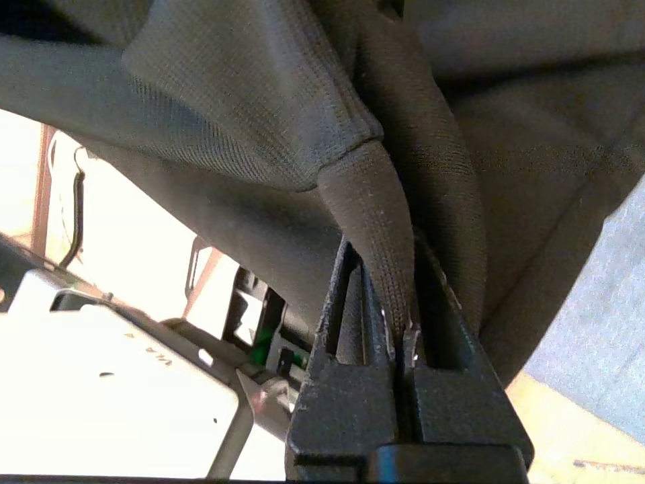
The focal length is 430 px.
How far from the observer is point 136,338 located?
42.5cm

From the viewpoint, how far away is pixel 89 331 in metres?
0.420

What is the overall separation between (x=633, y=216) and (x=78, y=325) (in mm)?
456

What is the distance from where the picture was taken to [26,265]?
49.1 centimetres

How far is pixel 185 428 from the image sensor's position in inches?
14.31

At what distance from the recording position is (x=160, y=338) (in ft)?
1.438

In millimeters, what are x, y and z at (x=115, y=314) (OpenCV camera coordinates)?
(-212, 74, 452)

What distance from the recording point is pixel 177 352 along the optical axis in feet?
1.394

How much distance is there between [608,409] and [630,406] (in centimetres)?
1.6

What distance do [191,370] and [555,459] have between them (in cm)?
80.2

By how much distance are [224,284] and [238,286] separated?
28 mm

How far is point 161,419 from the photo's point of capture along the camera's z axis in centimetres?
35.8

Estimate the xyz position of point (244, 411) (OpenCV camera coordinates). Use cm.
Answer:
(-6.9, 14.9, 38.4)

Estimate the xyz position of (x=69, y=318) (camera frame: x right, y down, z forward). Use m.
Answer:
(-0.245, 0.074, 0.430)

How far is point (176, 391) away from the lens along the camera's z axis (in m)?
0.382

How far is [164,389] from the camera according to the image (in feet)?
1.248
